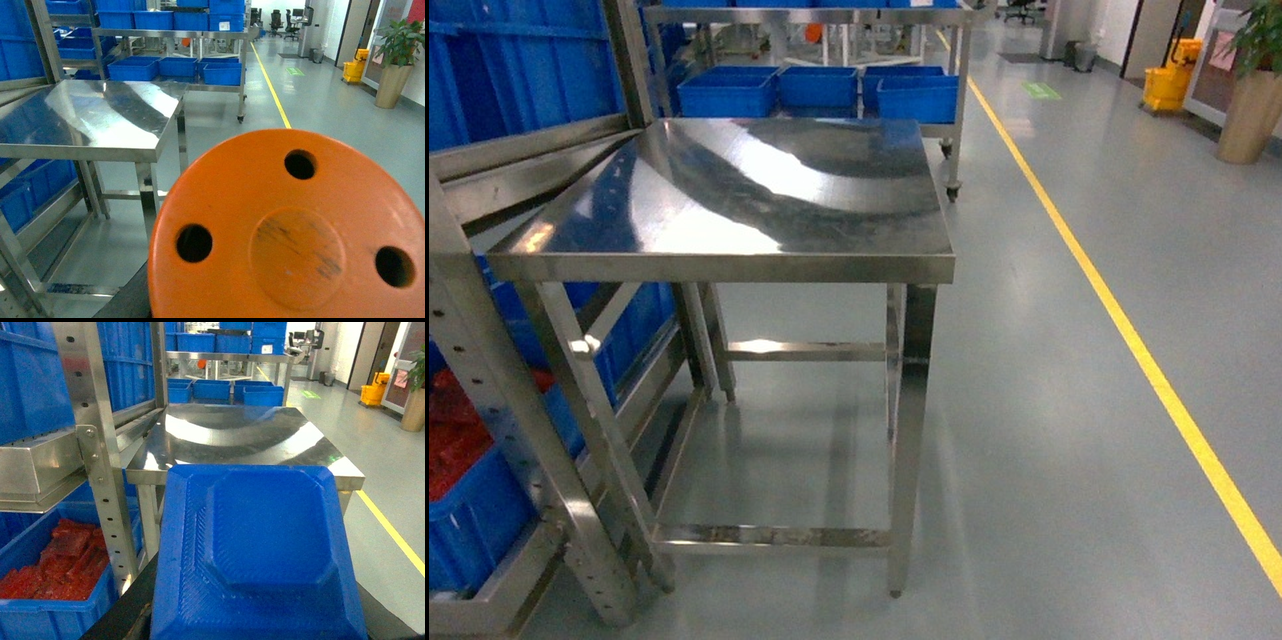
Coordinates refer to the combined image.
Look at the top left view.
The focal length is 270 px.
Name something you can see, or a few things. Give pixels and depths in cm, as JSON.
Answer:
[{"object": "orange cap", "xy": [292, 231], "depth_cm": 6.8}]

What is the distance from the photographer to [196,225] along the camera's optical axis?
7.2 centimetres

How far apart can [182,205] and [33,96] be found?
1121 mm

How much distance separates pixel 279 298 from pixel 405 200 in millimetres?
42

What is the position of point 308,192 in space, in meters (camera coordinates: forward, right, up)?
(0.073, 0.025, -0.008)

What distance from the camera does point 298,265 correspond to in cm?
6.5

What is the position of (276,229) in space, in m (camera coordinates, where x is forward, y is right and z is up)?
(0.069, 0.015, -0.017)

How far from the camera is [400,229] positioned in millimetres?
67

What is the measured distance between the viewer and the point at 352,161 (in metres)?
0.075

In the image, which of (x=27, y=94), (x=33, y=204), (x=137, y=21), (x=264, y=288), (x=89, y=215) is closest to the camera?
(x=264, y=288)

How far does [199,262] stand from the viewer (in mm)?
68

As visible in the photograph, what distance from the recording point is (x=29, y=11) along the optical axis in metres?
0.983

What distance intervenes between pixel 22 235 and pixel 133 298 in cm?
123.8

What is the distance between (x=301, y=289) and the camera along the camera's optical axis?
62 millimetres

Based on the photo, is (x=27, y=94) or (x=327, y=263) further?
(x=27, y=94)

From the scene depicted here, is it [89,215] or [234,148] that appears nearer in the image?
[234,148]

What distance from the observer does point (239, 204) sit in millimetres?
73
